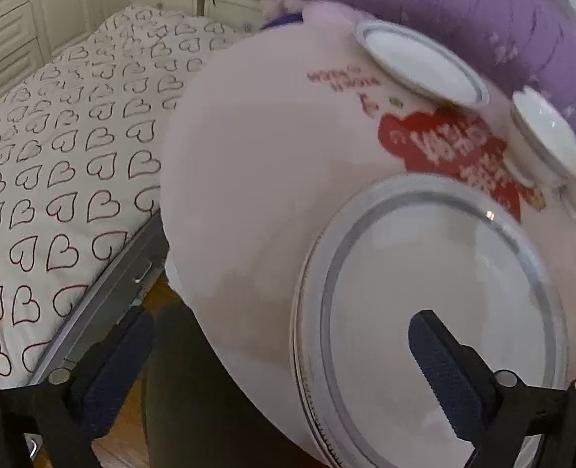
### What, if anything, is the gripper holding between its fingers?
The gripper does not appear to be holding anything between its open fingers.

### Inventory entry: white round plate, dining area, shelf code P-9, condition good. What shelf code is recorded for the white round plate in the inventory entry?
P-9

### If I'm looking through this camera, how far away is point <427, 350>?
9.3 cm.

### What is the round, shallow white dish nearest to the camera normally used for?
Serving or holding food

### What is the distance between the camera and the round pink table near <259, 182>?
21.6 cm.

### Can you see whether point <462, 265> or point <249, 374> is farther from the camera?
Point <462, 265>.

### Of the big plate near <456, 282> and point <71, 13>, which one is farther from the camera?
Point <71, 13>.

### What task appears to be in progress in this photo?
The gripper appears to be handling or arranging dishes on a table.

